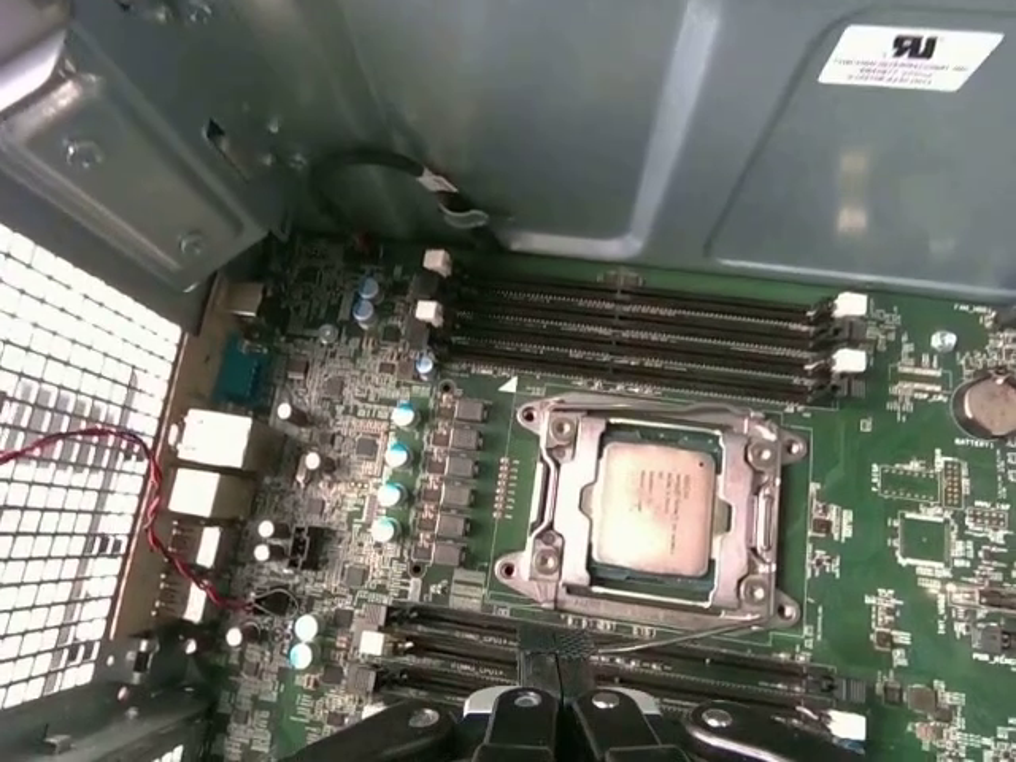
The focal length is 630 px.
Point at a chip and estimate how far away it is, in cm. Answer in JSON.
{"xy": [654, 492], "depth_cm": 21.4}
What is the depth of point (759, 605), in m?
0.20
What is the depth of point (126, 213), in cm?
16.0
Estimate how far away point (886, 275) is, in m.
0.23
